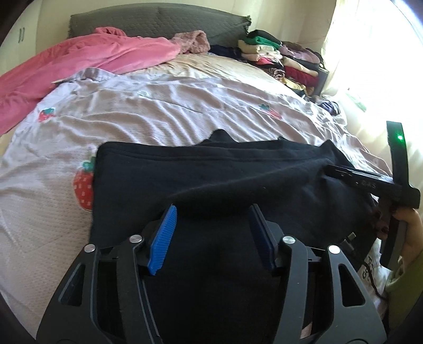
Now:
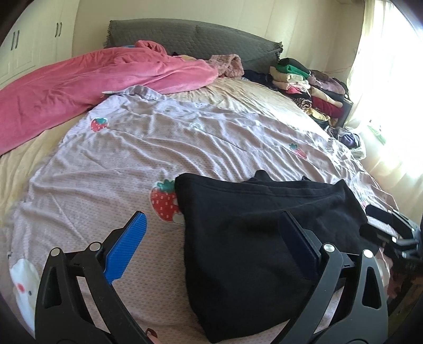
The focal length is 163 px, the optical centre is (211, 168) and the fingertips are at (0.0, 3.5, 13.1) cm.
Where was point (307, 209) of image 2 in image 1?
[290, 174]
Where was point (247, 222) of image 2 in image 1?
[190, 201]
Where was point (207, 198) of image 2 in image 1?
[127, 171]
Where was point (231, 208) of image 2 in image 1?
[164, 184]
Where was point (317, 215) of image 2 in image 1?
[303, 182]
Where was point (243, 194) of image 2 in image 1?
[188, 161]
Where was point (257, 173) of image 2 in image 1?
[214, 133]
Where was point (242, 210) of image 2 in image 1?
[183, 184]
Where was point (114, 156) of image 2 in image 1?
[50, 142]
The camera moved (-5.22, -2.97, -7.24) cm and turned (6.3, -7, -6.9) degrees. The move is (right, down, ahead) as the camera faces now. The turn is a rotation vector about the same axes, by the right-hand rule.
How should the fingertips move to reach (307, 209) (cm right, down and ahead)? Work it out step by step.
Match in image 1: (290, 174)
Lens distortion: too large to triangulate
Depth: about 23.7 cm
Right of the camera: about 16.5 cm
Down from the camera: about 7.0 cm
Offset = (right, down, depth) - fingertips = (16.5, 7.0, 23.7) - (0.0, 3.5, 13.1) = (16.5, 3.5, 10.6) cm
Between the fingers? no
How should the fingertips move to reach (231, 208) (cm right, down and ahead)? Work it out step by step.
Match in image 1: (164, 184)
Lens distortion: small
Corrected for the turn = (164, 184) rotated by (-6.3, 7, 6.9) degrees = (182, 197)
Parallax in x = 182 - 231 = -49 px
Pixels from centre = 182 - 211 = -29 px
Depth = (focal length * move right - pixels from centre * move ahead) / parallax = (163 * (-5.22) - (-29) * (-7.24)) / (-49) = (-850.86 - 209.96) / (-49) = -1060.82 / (-49) = 21.6 cm
Right of the camera: about 2.7 cm
Down from the camera: about 5.5 cm
Offset = (right, down, depth) - fingertips = (2.7, 5.5, 21.6) - (0.0, 3.5, 13.1) = (2.7, 2.0, 8.5) cm
Between the fingers? no
